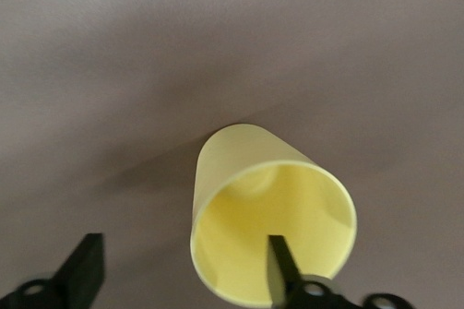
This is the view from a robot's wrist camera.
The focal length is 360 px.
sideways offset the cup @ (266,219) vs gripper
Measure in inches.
Right by 1.8 in.
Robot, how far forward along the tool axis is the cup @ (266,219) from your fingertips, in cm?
5.7 cm.
